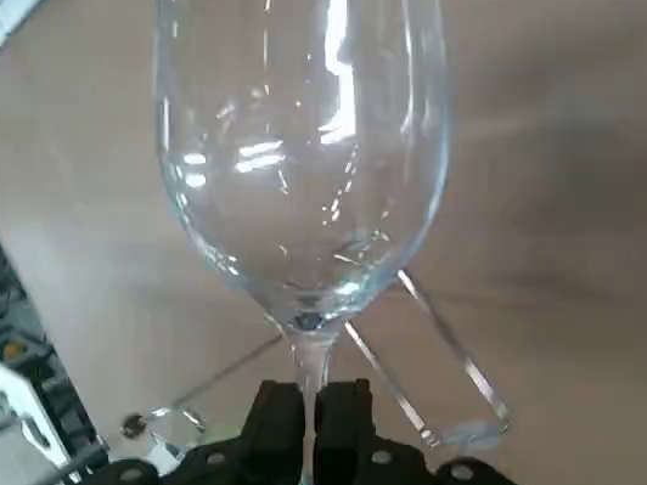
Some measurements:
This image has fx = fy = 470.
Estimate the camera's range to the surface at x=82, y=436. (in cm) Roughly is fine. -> approx. 286 cm
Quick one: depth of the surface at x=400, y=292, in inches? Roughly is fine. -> approx. 19 in
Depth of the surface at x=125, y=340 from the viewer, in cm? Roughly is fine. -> approx. 110 cm
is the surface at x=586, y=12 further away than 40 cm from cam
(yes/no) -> no
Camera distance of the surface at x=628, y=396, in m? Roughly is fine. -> approx. 0.35 m
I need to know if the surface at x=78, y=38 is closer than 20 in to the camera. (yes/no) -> no
